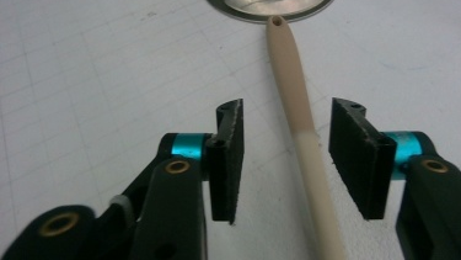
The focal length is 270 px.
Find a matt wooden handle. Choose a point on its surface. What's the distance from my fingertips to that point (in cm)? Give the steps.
Where the fingertips would meet: pixel (281, 127), depth: about 11.2 cm
Matt wooden handle: pixel (284, 59), depth: about 21.0 cm
Ahead = object depth - fingertip depth = 21.0 - 11.2 = 9.8 cm
Right of the fingertips: about 1.0 cm
Down from the fingertips: about -4.7 cm
Distance = sqrt(ahead^2 + right^2 + down^2) = sqrt(9.8^2 + 1.0^2 + (-4.7)^2) = 10.9 cm
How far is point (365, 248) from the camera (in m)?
0.152
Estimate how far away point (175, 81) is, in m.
0.214
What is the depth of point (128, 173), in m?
0.176
